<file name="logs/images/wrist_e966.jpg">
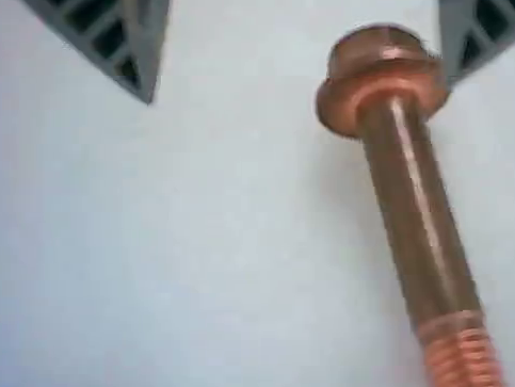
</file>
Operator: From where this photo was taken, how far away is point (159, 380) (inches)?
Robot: From the viewpoint of this photo, point (159, 380) is 9.6 in away.
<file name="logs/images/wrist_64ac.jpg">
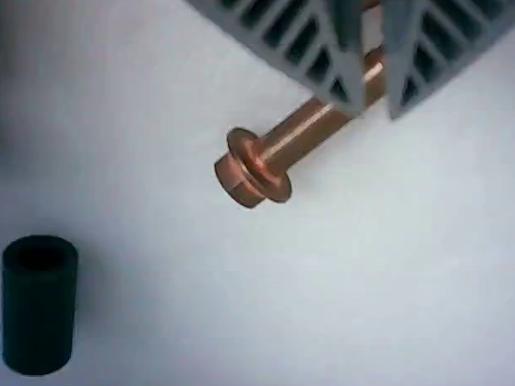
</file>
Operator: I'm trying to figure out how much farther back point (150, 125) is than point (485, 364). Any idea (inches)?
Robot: Relative to the camera, point (150, 125) is deeper than point (485, 364) by 2.1 in.
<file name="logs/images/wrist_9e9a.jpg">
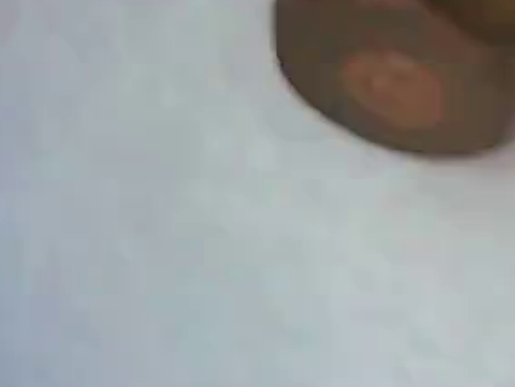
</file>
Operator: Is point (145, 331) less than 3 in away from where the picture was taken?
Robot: no
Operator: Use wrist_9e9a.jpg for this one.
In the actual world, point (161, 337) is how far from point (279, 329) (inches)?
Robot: A string stretched from point (161, 337) to point (279, 329) would measure 0.9 in.
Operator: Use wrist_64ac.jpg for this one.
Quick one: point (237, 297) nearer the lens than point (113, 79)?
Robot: yes
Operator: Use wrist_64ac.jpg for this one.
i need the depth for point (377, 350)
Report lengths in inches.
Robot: The z-distance from the camera to point (377, 350) is 7.0 in.
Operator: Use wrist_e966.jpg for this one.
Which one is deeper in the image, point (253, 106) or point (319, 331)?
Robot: Of point (319, 331) and point (253, 106), the one with the larger depth is point (319, 331).
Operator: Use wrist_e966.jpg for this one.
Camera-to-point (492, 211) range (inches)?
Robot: Measured from the camera, point (492, 211) is 7.3 in away.
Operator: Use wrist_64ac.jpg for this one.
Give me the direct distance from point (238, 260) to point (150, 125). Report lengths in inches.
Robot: Straight-line distance, point (238, 260) to point (150, 125): 4.0 in.
